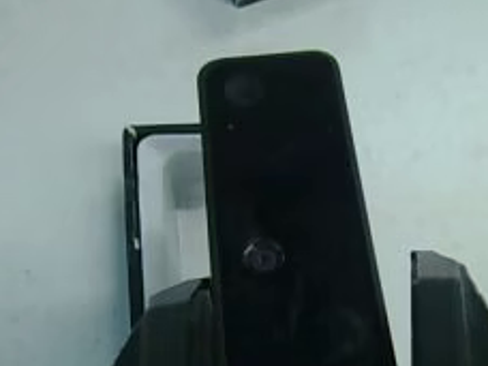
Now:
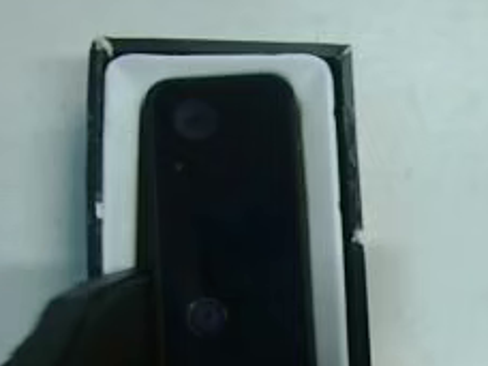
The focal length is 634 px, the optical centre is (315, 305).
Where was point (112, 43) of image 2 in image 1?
[137, 129]
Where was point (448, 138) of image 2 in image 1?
[399, 184]
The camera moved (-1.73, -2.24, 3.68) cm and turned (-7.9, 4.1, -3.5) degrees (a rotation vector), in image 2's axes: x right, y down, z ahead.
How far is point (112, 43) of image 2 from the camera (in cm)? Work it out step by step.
Same point in image 1: (137, 129)
Lens distortion: small
Without the rotation = (137, 129) rotated by (7.9, -4.1, 3.5) degrees = (91, 12)
Parallax in y = 12 - 43 = -31 px
Pixels from centre = 12 - 305 = -293 px
Depth = (focal length * move down - pixels from centre * move ahead) / parallax = (634 * (-2.24) - (-293) * 3.68) / (-31) = (-1420.16 - (-1078.24)) / (-31) = -341.92 / (-31) = 11.0 cm
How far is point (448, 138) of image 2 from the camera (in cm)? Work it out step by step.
Same point in image 1: (399, 184)
Lens distortion: small
Without the rotation = (399, 184) rotated by (7.9, -4.1, 3.5) degrees = (365, 96)
Parallax in x = 365 - 448 = -83 px
Pixels from centre = 365 - 315 = 50 px
Depth = (focal length * move right - pixels from centre * move ahead) / parallax = (634 * (-1.73) - 50 * 3.68) / (-83) = (-1096.82 - 184) / (-83) = -1280.82 / (-83) = 15.4 cm
